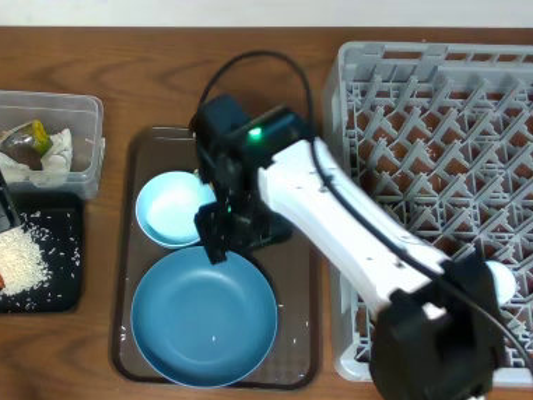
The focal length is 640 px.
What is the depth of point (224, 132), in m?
0.663
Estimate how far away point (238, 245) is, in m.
0.746
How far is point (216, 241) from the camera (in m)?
0.746
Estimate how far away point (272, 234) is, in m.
0.756
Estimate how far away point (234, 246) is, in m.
0.745
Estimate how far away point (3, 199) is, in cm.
64.9
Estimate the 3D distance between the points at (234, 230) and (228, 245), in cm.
1.9
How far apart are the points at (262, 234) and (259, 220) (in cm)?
4.4
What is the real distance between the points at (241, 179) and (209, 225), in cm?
15.5
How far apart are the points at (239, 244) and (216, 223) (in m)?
0.038
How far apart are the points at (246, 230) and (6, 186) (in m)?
0.270
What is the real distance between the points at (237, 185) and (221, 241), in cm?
14.5
